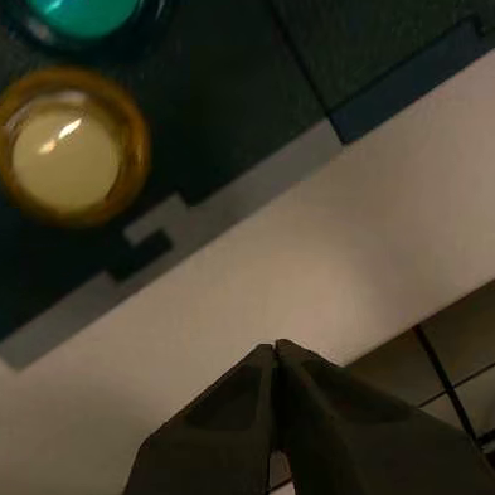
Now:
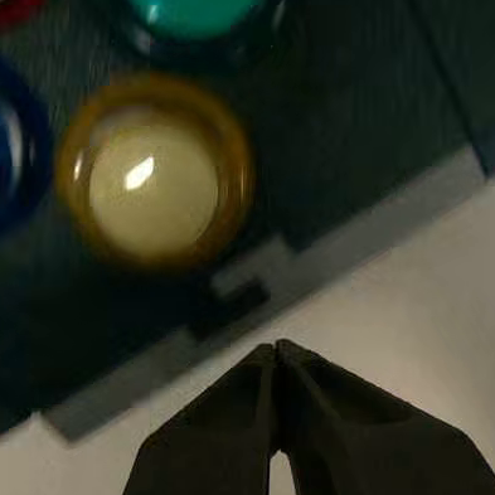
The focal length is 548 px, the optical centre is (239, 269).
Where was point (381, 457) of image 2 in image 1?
on the gripper
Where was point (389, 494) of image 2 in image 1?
on the gripper
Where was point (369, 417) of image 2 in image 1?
on the gripper
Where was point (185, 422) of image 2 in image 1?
on the gripper
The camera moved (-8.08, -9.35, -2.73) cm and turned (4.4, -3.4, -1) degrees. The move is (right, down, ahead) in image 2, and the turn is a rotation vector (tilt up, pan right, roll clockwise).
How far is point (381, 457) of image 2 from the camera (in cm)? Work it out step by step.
Match in image 1: it moves with the camera, so can't triangulate
Depth by eye ≈ 7.8 cm
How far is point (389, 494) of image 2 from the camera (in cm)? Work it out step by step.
Match in image 1: it moves with the camera, so can't triangulate
Depth by eye ≈ 7.1 cm
